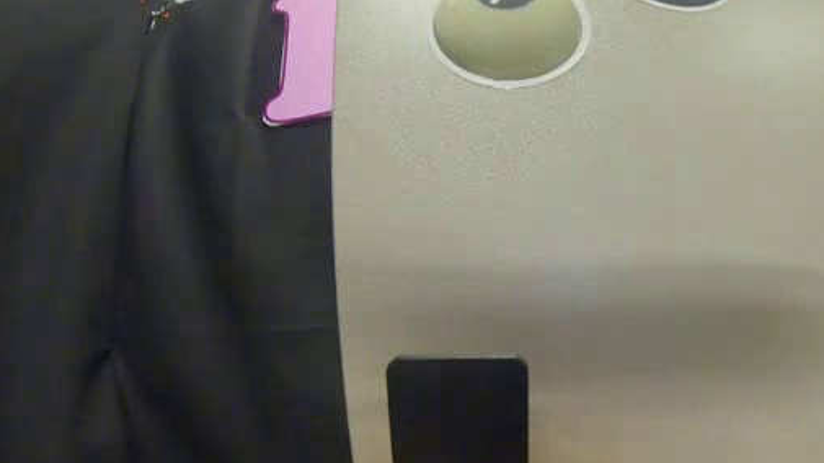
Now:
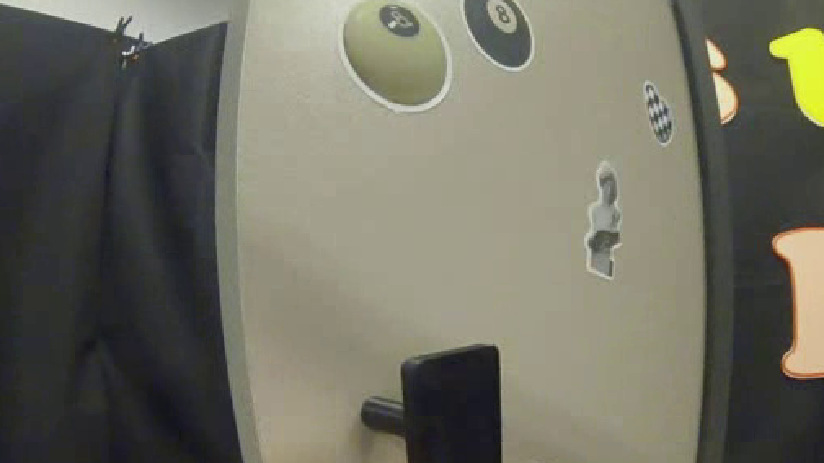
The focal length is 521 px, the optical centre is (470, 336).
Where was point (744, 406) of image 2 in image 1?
out of view
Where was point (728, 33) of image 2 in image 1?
hidden
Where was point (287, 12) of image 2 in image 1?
moved
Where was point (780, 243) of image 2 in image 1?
out of view
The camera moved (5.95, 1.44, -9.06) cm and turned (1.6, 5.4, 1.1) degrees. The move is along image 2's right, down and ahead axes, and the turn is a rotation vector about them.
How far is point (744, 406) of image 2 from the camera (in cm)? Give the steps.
Match in image 1: out of view, so can't triangulate
Depth ≈ 83.6 cm
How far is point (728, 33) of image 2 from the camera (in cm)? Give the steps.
Match in image 1: hidden, so can't triangulate
Depth ≈ 78.8 cm
